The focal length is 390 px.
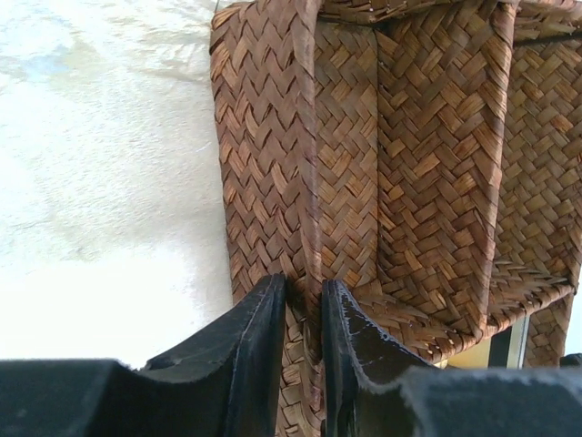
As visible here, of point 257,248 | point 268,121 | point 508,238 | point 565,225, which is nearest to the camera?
point 268,121

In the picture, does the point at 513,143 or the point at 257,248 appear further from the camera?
the point at 513,143

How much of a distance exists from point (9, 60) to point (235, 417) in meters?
0.139

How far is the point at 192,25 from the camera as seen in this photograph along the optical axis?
16.0cm

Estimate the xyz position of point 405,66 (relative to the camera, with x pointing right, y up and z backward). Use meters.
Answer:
(0.057, 0.075, -0.191)

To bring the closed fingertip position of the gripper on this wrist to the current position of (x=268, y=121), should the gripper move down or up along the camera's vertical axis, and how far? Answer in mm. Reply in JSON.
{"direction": "up", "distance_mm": 59}

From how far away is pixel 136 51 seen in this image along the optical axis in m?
0.153

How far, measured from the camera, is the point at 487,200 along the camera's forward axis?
6.45 inches

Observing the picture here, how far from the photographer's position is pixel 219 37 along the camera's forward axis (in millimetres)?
157

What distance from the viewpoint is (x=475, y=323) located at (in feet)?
0.590

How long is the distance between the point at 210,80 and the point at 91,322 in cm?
11.2

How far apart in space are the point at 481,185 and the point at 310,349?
0.102 meters

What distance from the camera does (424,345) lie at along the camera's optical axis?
7.09 inches

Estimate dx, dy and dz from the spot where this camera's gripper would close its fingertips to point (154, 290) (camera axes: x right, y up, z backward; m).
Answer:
(-0.065, -0.007, -0.029)

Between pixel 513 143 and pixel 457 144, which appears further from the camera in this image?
pixel 513 143

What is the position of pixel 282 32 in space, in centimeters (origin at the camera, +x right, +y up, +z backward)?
(-0.3, 5.9, -12.5)

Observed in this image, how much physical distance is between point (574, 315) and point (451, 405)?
523mm

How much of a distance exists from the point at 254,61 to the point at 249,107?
16 mm

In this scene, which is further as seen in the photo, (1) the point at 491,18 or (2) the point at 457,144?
(2) the point at 457,144

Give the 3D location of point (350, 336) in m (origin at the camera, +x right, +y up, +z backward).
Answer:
(0.013, -0.026, -0.087)

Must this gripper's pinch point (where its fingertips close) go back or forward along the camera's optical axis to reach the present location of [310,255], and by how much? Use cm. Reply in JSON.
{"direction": "back", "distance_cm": 1.8}

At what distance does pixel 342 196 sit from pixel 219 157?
0.238 feet

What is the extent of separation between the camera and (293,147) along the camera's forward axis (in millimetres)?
129

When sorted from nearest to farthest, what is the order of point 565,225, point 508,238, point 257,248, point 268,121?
point 268,121 < point 257,248 < point 565,225 < point 508,238

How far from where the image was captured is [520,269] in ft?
0.807

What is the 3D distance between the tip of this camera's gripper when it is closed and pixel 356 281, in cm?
8.8

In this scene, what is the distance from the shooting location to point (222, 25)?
0.155m
